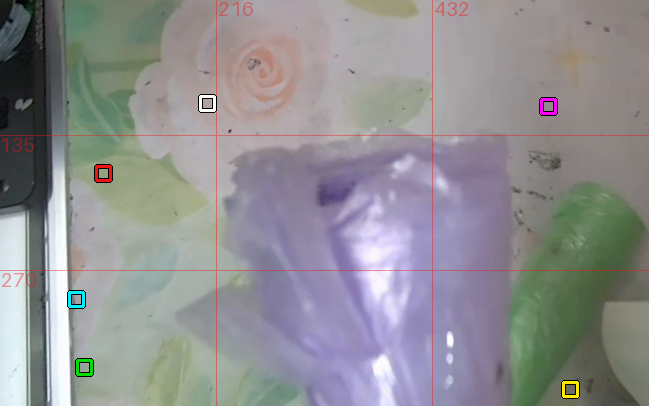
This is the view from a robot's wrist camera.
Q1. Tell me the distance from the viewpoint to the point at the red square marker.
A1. 290 mm

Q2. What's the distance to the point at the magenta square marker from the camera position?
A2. 278 mm

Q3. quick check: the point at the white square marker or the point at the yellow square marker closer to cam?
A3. the point at the yellow square marker

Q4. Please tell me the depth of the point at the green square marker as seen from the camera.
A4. 276 mm

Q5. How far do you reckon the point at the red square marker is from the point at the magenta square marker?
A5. 233 mm

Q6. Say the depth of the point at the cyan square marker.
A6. 281 mm

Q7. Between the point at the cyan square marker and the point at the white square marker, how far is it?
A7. 105 mm

